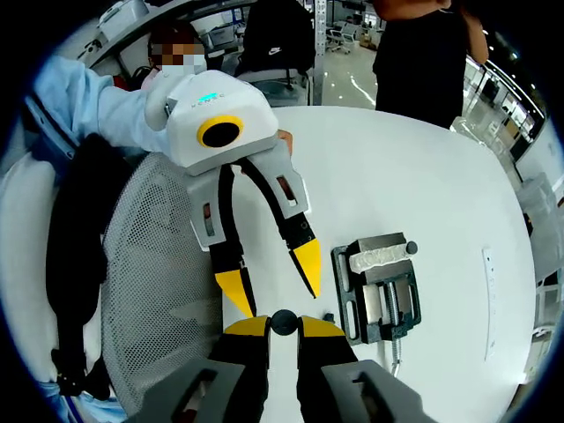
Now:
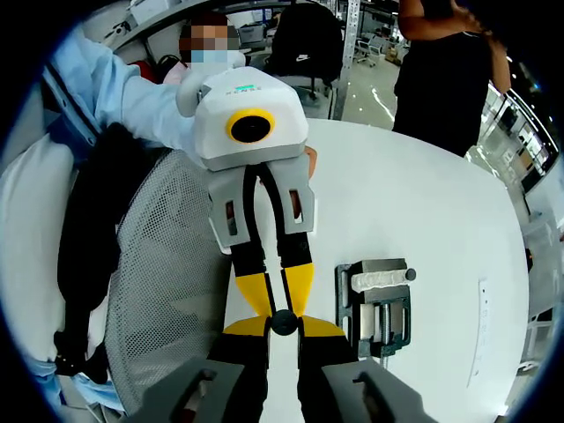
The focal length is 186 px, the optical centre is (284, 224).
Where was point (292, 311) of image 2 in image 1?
moved
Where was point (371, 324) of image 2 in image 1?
[377, 306]
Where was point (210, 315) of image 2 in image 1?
[209, 319]
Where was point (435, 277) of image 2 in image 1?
[437, 249]
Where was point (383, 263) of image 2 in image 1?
[381, 239]
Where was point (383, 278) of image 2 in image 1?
[383, 254]
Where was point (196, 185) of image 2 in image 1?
[176, 184]
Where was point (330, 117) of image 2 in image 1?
[309, 104]
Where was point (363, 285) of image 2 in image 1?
[363, 265]
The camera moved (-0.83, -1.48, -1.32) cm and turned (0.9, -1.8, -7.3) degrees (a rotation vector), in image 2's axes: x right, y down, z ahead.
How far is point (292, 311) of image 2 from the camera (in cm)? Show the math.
Match in image 1: it moved, so can't triangulate
Depth by eye ≈ 12.2 cm
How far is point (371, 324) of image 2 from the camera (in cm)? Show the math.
Match in image 1: (377, 306)
Lens distortion: too large to triangulate
Depth by eye ≈ 22.4 cm
